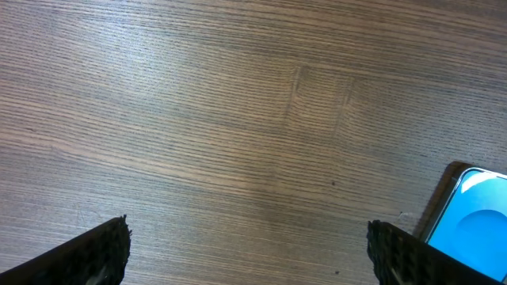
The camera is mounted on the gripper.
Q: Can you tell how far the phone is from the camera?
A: 19.1 cm.
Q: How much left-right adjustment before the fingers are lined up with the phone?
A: Right 16.1 cm.
